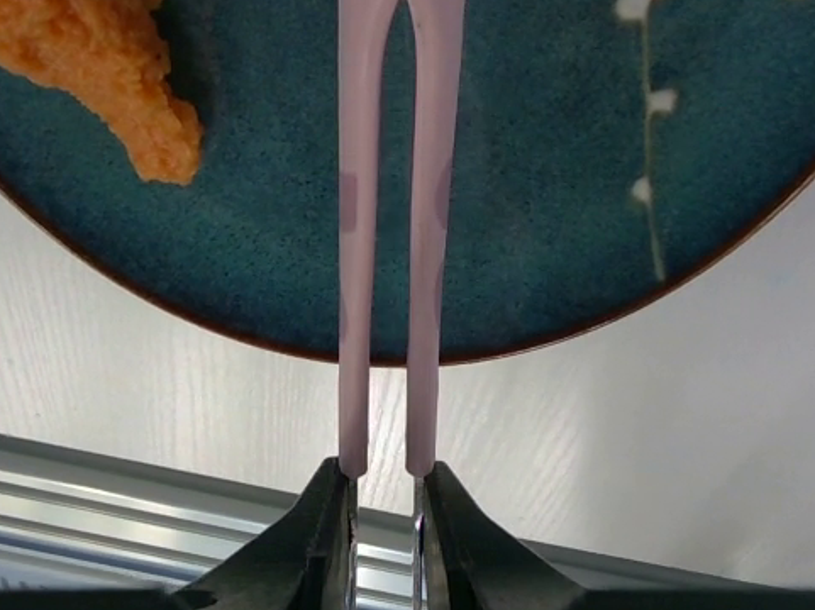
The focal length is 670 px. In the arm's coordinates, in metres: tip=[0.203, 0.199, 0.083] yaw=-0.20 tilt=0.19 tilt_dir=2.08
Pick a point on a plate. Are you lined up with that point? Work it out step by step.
Plate: pixel (558, 175)
Going straight down, the gripper lands at: (410, 336)
Error right in the image ≈ 0.035 m
Error up in the image ≈ 0.044 m
Image right, in the arm's axes = (cos(yaw), sin(yaw)) = (cos(-0.20), sin(-0.20)) = (0.980, -0.199)
Image up, in the arm's axes = (-sin(yaw), cos(yaw)) = (0.199, 0.980)
Move = error right * image right + error up * image up = 0.035 * (0.980, -0.199) + 0.044 * (0.199, 0.980) = (0.043, 0.036) m
Goal = tip + move = (0.203, 0.199) + (0.043, 0.036) = (0.246, 0.235) m
Length of the move = sqrt(0.043^2 + 0.036^2) = 0.056 m
Lined up (within 0.02 m)? 0.056 >= 0.02, so no
